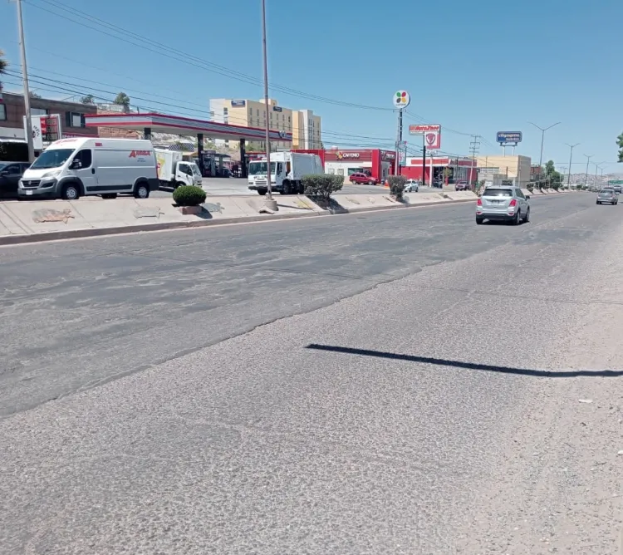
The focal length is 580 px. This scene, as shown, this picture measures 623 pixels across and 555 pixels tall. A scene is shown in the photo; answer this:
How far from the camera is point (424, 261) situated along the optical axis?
13.1 metres

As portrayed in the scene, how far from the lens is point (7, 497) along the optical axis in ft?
10.9

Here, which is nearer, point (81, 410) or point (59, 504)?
point (59, 504)

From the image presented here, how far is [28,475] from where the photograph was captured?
3.55 m

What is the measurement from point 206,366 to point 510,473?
3001 mm

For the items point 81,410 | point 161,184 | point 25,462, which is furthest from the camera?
point 161,184

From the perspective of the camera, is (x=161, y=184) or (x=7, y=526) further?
(x=161, y=184)

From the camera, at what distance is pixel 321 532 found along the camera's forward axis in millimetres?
3021

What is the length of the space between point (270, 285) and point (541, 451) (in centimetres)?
640

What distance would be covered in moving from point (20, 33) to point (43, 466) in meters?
30.5

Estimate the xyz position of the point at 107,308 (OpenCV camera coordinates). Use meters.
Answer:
(-2.80, 0.43, 8.00)

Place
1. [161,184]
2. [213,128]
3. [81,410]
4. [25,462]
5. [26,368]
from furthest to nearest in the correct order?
[213,128], [161,184], [26,368], [81,410], [25,462]

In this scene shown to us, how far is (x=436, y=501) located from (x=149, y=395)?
2.59 metres

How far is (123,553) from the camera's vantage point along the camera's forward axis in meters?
2.84

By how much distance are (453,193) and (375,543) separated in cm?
5798

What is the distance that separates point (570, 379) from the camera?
5508mm

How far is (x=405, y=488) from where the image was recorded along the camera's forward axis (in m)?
3.46

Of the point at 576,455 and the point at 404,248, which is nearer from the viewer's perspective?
the point at 576,455

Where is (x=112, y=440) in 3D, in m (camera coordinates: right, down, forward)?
(-1.37, 1.13, 4.02)

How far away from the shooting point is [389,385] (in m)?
5.21

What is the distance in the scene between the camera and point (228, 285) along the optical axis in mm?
9805

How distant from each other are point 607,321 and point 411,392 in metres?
4.18

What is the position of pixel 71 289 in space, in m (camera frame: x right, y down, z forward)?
(-3.81, 0.19, 9.27)
